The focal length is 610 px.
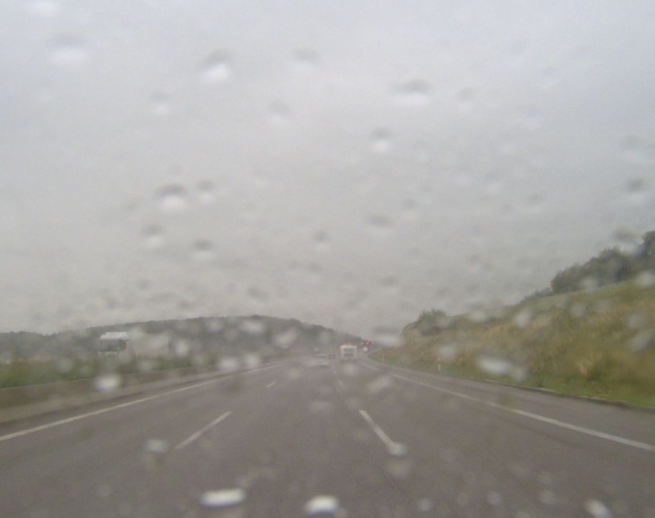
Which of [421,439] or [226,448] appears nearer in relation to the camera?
[226,448]

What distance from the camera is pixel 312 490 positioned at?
253 inches

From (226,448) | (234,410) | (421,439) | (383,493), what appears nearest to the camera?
(383,493)

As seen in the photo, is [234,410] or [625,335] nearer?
[234,410]

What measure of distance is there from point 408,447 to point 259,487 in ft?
11.1

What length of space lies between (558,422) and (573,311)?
2603 cm

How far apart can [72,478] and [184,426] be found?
225 inches

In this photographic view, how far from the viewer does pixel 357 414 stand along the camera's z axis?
14.3m

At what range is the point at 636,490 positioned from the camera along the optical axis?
20.9 feet

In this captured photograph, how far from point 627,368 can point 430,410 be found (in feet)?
38.6

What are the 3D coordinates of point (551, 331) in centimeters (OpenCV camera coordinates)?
(1310, 434, 3621)

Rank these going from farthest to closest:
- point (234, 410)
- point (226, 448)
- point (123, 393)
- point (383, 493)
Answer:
point (123, 393), point (234, 410), point (226, 448), point (383, 493)

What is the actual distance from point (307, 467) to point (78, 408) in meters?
11.8

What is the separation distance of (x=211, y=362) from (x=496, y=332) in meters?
23.6

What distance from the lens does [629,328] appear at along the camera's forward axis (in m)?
28.1

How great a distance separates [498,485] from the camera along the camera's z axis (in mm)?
6492

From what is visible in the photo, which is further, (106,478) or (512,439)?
(512,439)

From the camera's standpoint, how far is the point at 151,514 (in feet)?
18.0

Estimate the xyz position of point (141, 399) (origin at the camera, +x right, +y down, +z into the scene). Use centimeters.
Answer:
(-652, 479, 2033)

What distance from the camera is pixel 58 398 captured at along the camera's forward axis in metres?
16.3

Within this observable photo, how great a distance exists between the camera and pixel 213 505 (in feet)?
19.0

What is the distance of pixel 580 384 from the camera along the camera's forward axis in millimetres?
24958

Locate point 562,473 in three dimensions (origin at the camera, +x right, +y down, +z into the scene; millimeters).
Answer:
(2870, 2604, 7305)
